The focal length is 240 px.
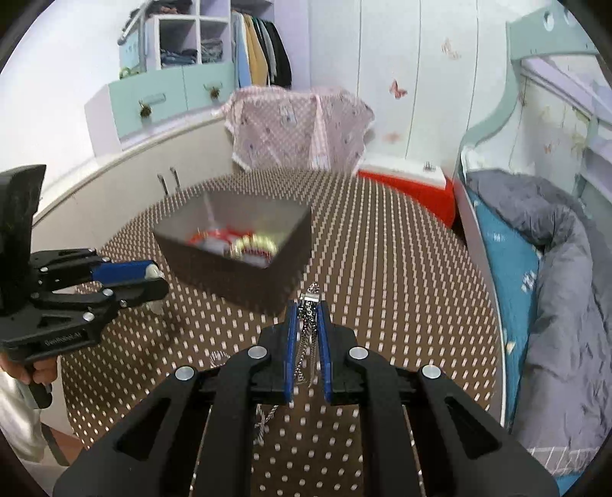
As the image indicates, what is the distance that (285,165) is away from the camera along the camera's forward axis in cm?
105.9

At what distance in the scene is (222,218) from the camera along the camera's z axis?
282mm

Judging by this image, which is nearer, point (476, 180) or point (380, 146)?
point (476, 180)

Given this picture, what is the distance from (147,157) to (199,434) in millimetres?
902

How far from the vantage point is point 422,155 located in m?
1.40

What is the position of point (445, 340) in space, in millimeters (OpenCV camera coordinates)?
(128, 82, 176)

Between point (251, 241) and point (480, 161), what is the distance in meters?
1.55

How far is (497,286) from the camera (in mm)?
557

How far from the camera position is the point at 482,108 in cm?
98.9

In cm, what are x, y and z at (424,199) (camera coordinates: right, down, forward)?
(71.2, -29.6, 125.5)

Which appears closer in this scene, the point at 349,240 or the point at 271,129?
the point at 349,240

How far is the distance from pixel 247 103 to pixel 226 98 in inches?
7.12

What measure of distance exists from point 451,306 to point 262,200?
0.23 metres

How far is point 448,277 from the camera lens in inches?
9.20

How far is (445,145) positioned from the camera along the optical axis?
1277mm

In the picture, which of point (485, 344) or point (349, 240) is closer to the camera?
point (485, 344)

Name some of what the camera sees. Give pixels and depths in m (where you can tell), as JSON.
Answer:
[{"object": "box", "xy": [245, 275], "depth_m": 0.179}, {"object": "silver chain necklace", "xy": [309, 325]}]

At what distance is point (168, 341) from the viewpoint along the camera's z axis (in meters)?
0.18
